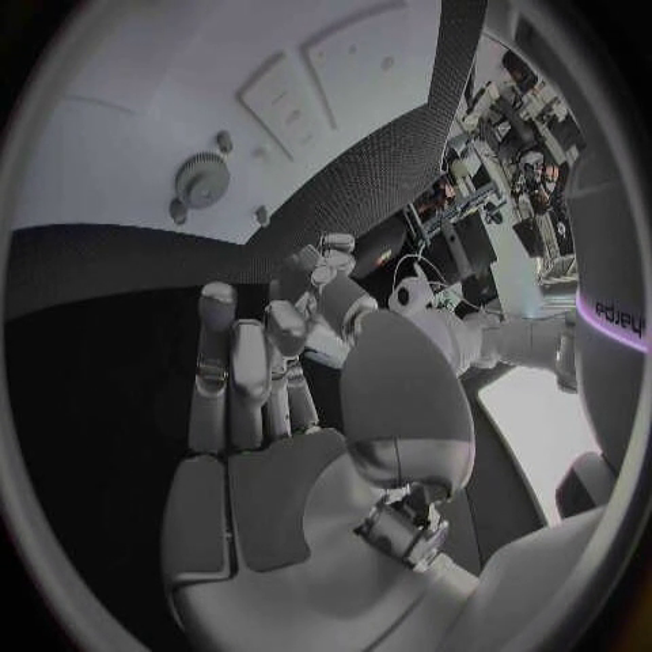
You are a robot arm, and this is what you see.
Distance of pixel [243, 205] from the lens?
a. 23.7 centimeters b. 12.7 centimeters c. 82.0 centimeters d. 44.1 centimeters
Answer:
a.
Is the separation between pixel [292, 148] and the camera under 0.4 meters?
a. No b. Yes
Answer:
b.
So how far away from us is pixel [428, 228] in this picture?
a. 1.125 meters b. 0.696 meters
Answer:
a.
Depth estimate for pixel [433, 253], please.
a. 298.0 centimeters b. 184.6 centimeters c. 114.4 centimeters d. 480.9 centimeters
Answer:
c.
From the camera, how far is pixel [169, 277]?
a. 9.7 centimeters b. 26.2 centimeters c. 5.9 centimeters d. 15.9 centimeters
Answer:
b.
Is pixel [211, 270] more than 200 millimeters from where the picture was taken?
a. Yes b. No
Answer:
a.
